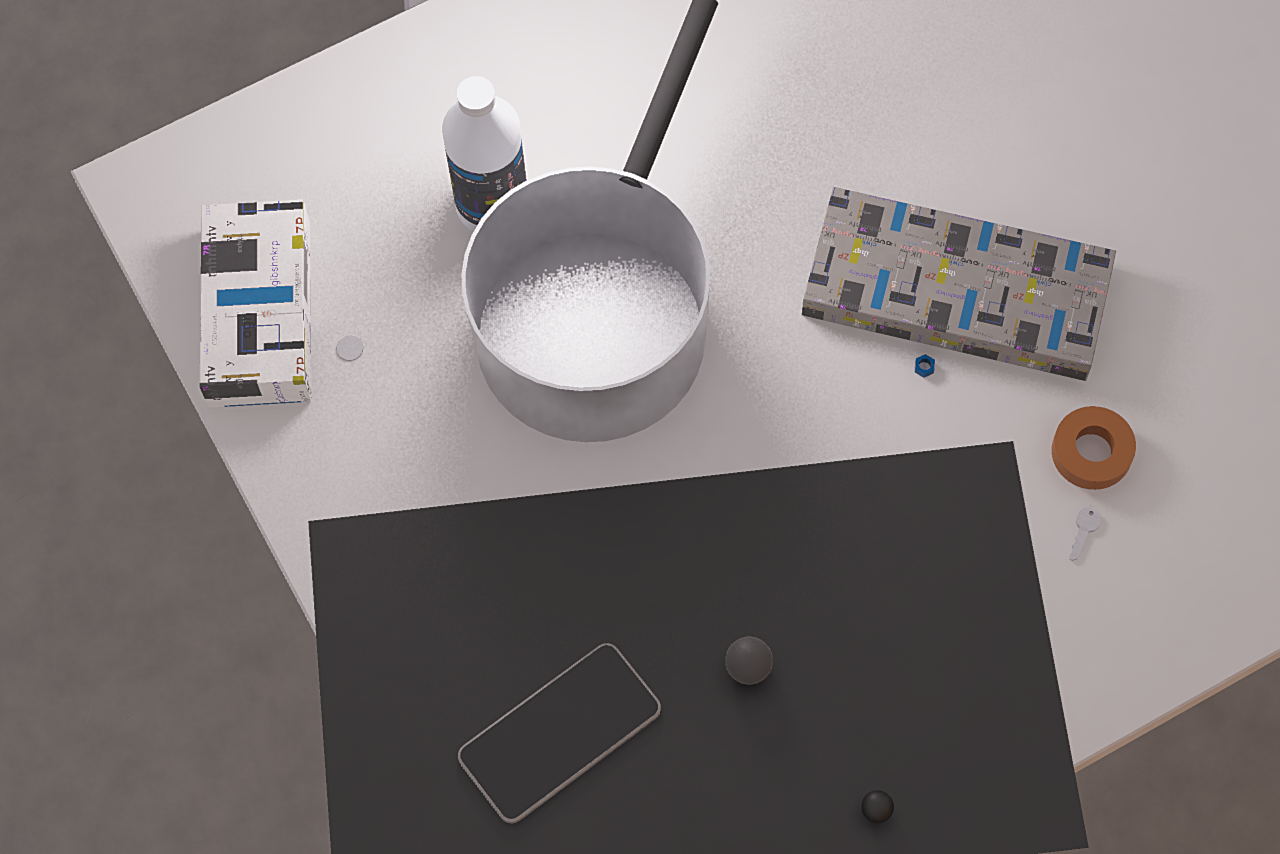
If I'm looking through this camera, how far away is the box located at <255, 304>? (in cm) -> 210
Range to the bottle located at <482, 149>? (in cm) -> 205
Measure the straight-line distance from the box located at <255, 304> to the bottle located at <482, 149>. (in cm) -> 24
I want to know how far the nut located at <926, 360> is from the camera. (in cm) -> 212
I'd like the distance from the camera to the point at <190, 428>. (in cm) -> 312
The point at <522, 170> is how far from the camera? (in cm) -> 211
Please verify whether the lens is less than 500 centimetres from the point at <319, 91>. Write 1 for yes and 0 for no. -> 1
Give me the direct distance from the point at <190, 428> to the nut located at <926, 360>. (in cm) -> 128
